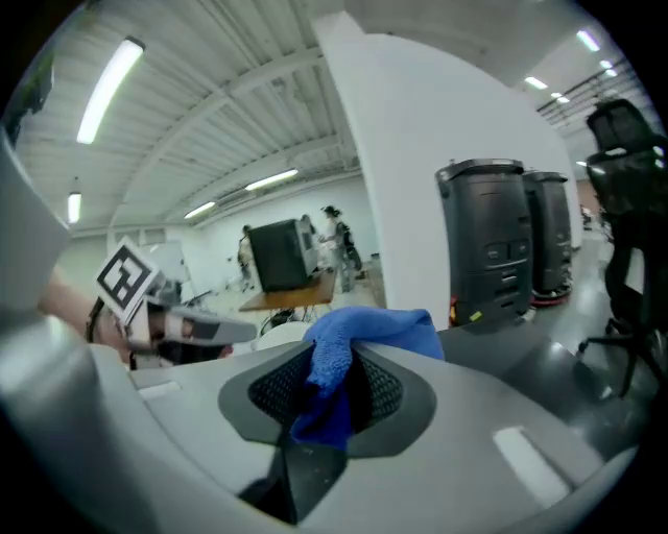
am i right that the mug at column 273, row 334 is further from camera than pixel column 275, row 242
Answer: No.
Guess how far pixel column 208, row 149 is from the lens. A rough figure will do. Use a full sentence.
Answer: Along the camera's viewing axis, pixel column 208, row 149 is 1.8 metres out.
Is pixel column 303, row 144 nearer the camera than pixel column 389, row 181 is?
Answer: No.
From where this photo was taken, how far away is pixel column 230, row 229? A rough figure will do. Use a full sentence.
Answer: As far as I can tell, pixel column 230, row 229 is 4.2 metres from the camera.
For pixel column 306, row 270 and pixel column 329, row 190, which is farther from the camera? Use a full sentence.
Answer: For pixel column 306, row 270 versus pixel column 329, row 190, the deeper object is pixel column 329, row 190.
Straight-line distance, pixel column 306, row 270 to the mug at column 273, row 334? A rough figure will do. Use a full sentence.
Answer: As the crow flies, pixel column 306, row 270 to the mug at column 273, row 334 is 0.9 metres.
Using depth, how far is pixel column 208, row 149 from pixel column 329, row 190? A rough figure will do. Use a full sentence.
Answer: The 3D distance between pixel column 208, row 149 and pixel column 329, row 190 comes to 3.0 metres.
